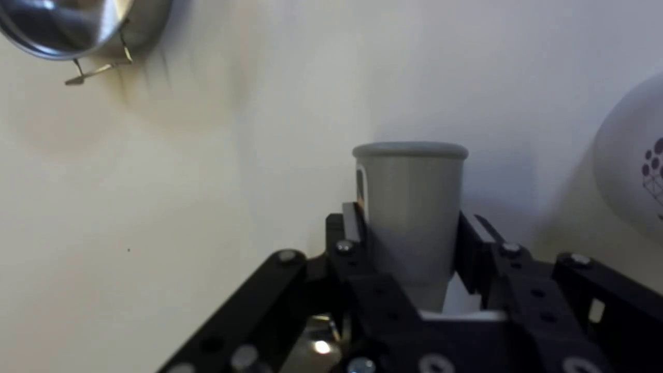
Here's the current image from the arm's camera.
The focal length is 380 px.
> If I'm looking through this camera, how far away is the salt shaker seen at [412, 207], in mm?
roughly 147mm
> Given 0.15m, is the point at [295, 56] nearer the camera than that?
no
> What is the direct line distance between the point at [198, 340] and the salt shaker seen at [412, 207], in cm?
roughly 9.0cm
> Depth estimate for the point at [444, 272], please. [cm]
roughly 15.6cm
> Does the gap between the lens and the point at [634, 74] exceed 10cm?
yes
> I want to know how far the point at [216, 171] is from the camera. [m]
roughly 0.224m
